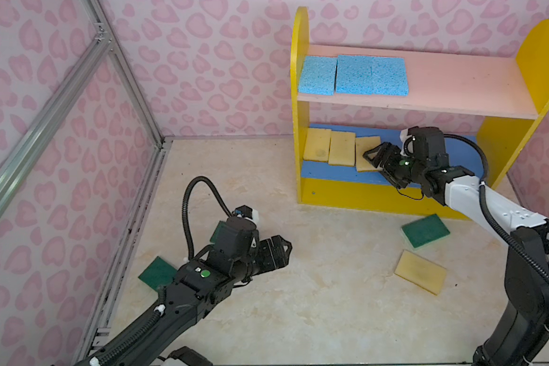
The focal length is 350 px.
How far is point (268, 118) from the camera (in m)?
1.194
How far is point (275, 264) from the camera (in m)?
0.717
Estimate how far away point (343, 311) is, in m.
0.859
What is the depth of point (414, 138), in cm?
75.5
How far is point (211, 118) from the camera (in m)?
1.206
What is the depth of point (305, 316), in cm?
85.1
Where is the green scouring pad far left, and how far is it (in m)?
(157, 271), 0.899 m
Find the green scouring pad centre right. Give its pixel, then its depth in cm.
(419, 232), 98.0 cm
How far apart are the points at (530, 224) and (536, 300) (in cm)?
10.4
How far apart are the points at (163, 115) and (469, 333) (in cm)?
110.0
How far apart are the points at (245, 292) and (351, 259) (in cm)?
28.9
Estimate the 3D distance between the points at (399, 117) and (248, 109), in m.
0.519
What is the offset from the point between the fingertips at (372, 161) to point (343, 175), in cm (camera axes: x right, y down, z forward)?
-7.5, 3.6, 1.3
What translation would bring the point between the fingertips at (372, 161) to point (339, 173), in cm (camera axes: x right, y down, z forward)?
-8.4, 3.3, 2.3
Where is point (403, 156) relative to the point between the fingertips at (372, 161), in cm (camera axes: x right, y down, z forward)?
5.5, -1.1, -9.7
